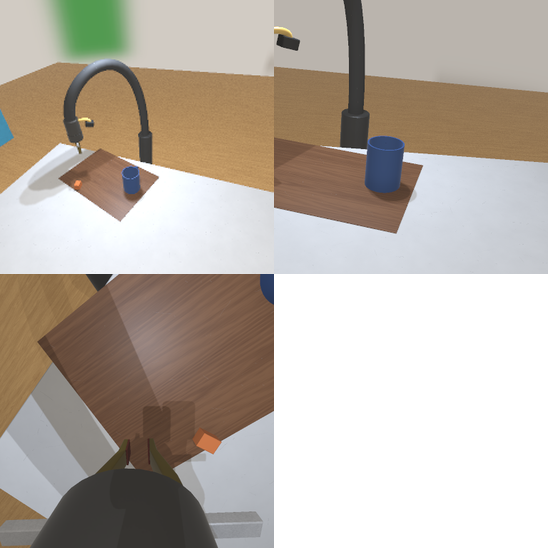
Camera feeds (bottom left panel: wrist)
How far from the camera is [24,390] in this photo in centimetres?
115.5

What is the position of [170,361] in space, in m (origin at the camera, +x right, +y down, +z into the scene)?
(0.053, -0.077, 0.252)

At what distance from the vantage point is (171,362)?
9.92 inches

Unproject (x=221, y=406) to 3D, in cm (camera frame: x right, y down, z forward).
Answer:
(13.9, -0.8, 26.1)

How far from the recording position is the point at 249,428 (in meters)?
0.266

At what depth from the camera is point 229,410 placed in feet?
0.857

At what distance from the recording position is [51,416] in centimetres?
29.3

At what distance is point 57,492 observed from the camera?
1.084 ft

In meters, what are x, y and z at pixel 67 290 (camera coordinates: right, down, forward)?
(-0.402, -0.701, 0.982)

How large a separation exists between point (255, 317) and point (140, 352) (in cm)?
17.5

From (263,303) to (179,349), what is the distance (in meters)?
0.130

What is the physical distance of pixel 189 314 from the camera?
0.767ft

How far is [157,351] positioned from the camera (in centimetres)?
25.0

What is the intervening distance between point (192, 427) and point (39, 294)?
121.5 centimetres

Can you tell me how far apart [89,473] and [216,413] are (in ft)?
0.827

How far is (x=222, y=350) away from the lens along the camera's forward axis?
241 mm
